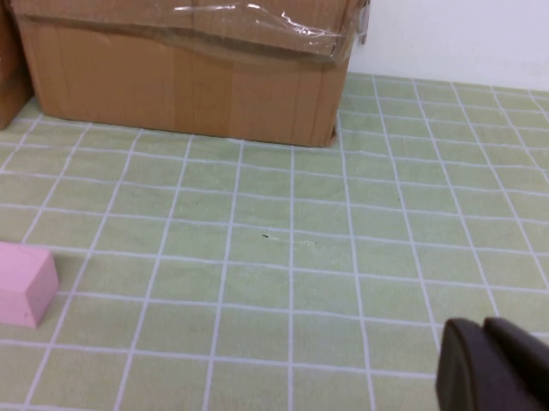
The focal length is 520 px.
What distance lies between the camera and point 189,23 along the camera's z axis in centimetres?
40.7

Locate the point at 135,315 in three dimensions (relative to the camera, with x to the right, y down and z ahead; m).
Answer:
(-0.087, 0.062, 0.329)

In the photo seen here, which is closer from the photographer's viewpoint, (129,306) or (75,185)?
(129,306)

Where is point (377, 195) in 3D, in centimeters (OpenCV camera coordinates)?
(9.0, -1.9, 44.6)

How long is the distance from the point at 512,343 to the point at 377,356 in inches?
9.17

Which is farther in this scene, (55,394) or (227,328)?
(227,328)

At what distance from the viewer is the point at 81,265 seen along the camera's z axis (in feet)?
1.167

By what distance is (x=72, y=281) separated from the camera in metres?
0.345

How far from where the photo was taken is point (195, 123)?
47.7cm

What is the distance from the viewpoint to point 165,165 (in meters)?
0.448

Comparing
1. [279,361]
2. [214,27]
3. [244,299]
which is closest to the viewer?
[279,361]

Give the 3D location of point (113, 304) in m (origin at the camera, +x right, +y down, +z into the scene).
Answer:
(-0.101, 0.056, 0.334)

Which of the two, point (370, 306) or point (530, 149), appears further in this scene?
point (530, 149)

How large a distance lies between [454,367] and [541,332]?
0.287 metres

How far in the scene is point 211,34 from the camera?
1.361 feet

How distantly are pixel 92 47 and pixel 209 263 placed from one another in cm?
21.1

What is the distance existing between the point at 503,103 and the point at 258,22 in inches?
13.32

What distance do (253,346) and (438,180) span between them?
0.248m

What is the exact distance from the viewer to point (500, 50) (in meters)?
0.601

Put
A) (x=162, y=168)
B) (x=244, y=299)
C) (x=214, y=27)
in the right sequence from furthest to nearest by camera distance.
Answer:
(x=162, y=168) → (x=214, y=27) → (x=244, y=299)

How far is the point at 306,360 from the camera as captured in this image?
316 mm

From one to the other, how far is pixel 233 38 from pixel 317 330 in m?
0.235

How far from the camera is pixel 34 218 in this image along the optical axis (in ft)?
1.265
